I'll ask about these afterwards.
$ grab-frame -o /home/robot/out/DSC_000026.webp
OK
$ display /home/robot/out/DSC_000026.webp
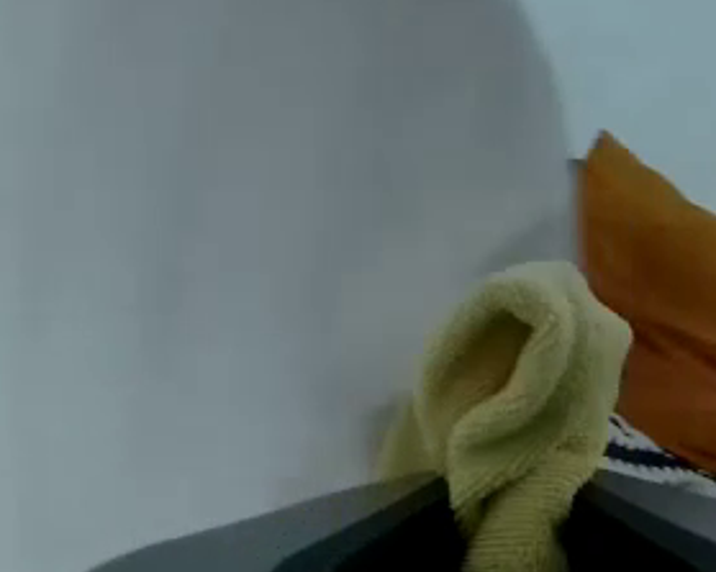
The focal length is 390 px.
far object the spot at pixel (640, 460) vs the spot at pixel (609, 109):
spot at pixel (609, 109)
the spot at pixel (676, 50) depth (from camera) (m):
0.451
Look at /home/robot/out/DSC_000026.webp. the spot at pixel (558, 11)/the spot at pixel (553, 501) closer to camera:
spot at pixel (553, 501)
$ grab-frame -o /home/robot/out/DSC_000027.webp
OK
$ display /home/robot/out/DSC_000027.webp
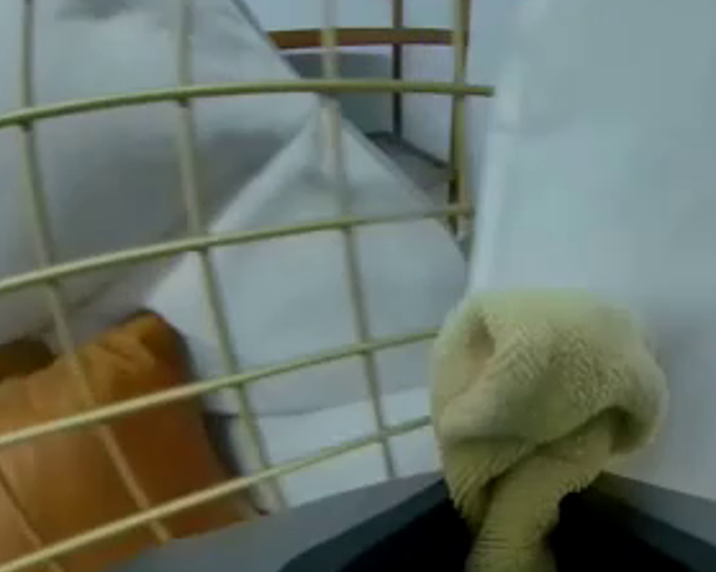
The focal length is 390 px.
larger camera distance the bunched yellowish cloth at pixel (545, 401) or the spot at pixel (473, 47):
spot at pixel (473, 47)
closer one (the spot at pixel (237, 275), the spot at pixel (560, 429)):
spot at pixel (560, 429)
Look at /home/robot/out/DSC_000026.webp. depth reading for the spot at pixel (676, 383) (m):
0.389
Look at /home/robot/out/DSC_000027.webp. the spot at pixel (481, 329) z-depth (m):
0.087
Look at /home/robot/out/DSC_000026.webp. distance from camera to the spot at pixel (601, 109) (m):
0.586
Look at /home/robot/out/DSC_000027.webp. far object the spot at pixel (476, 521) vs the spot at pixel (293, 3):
spot at pixel (293, 3)
